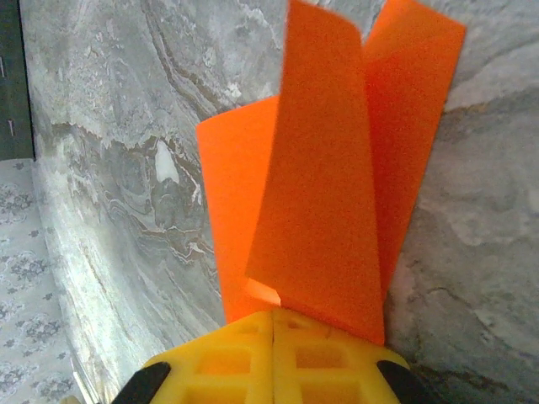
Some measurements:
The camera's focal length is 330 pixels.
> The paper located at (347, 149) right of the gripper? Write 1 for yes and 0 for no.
1
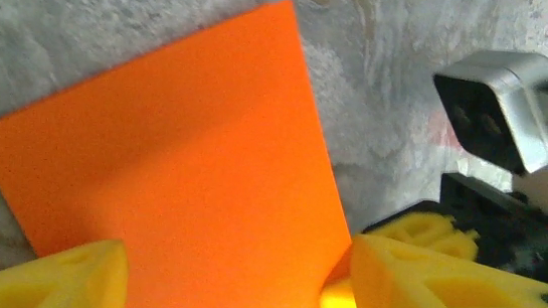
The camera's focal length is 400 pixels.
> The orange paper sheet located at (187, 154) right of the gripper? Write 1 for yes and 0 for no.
0
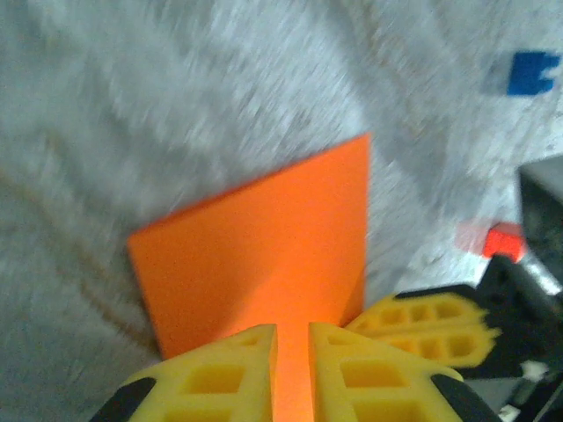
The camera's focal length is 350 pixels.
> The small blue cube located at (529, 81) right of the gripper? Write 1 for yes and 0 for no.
1
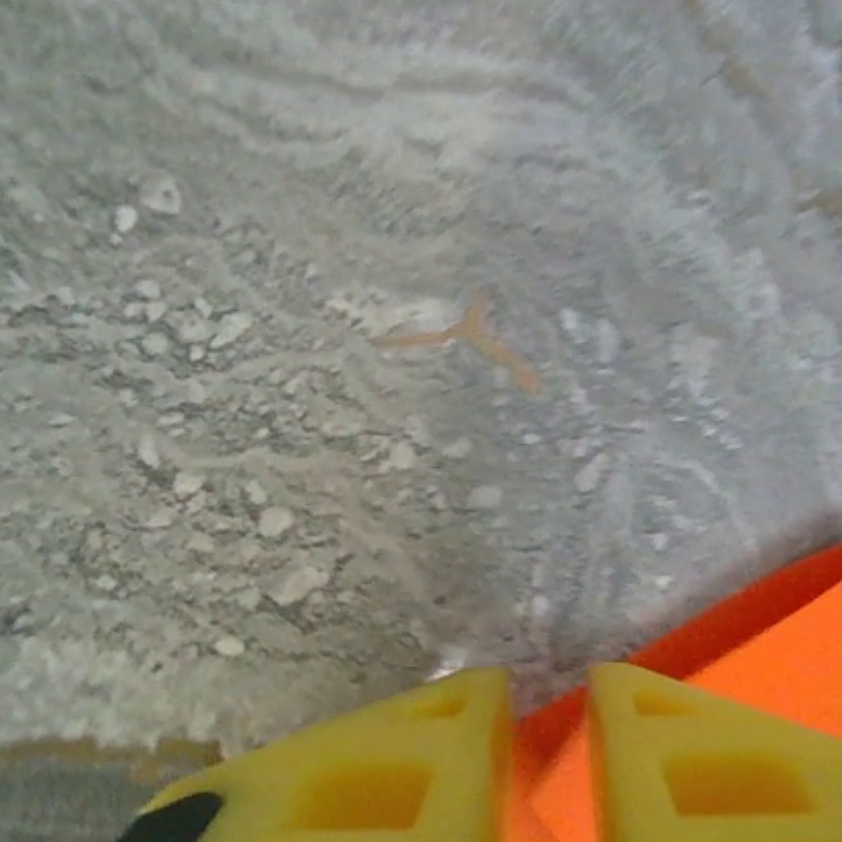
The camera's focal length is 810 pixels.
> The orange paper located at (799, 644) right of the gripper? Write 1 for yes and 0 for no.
1
